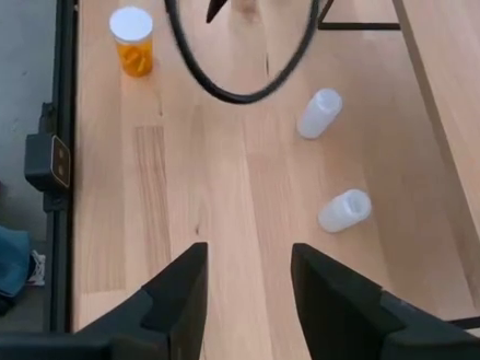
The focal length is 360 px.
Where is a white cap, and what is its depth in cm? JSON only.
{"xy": [130, 20], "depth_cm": 37.3}
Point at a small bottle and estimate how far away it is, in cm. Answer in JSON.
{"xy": [325, 105], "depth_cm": 37.6}
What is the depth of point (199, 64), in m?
0.445
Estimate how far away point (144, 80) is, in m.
0.430
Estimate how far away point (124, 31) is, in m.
0.367
